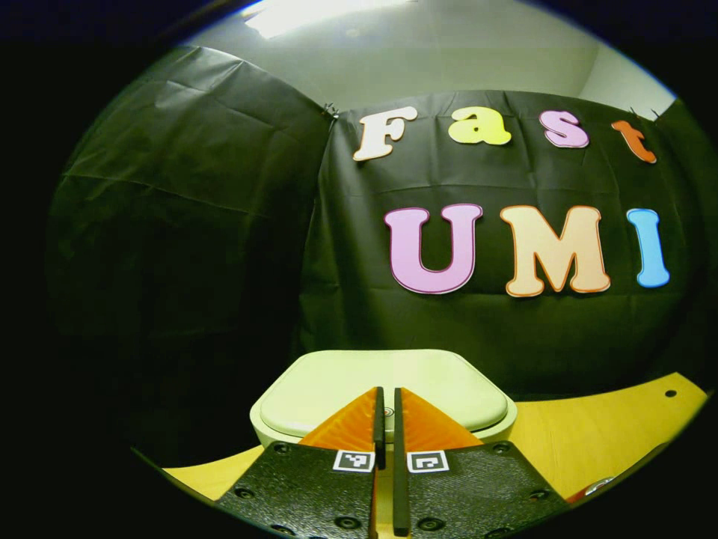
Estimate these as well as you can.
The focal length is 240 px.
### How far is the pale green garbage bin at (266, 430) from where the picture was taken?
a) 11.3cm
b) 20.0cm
a

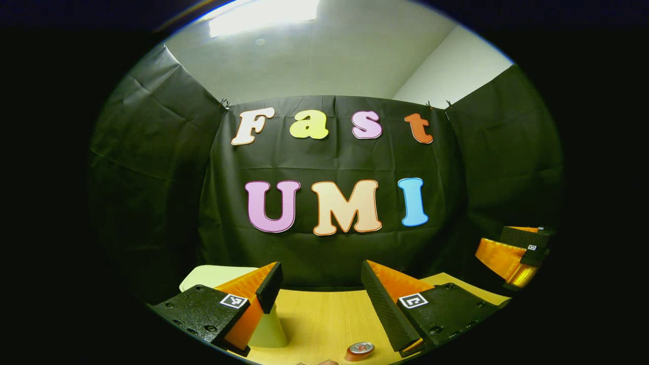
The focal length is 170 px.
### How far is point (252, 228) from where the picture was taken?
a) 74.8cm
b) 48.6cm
a

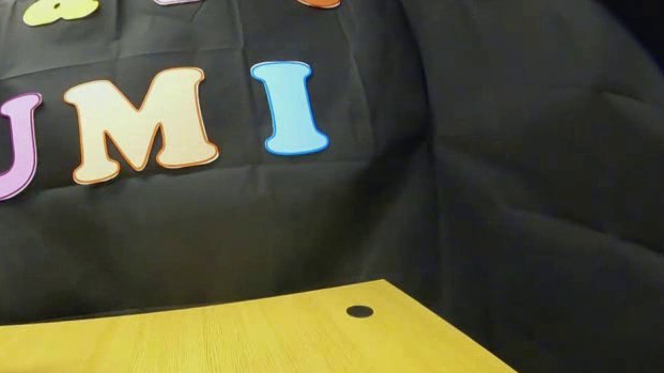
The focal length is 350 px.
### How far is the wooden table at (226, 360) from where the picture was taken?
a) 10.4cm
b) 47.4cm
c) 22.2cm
b

